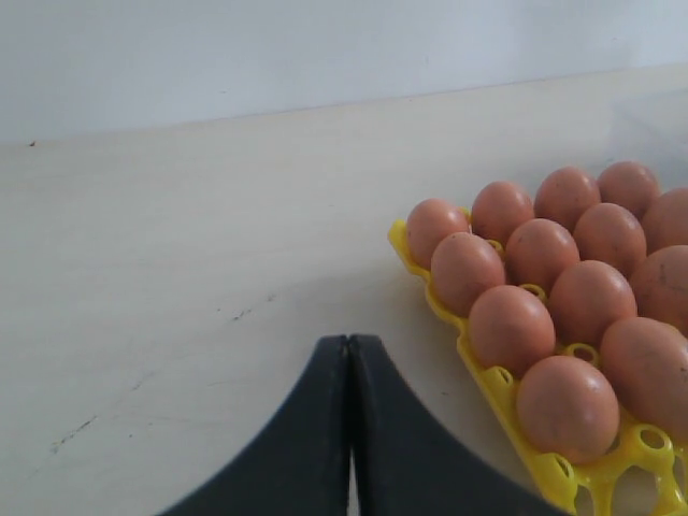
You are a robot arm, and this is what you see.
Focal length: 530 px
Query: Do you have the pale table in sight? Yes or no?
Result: yes
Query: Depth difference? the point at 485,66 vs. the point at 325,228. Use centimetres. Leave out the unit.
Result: 25.3
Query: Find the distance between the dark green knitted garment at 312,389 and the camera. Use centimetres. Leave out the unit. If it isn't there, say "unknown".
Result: unknown
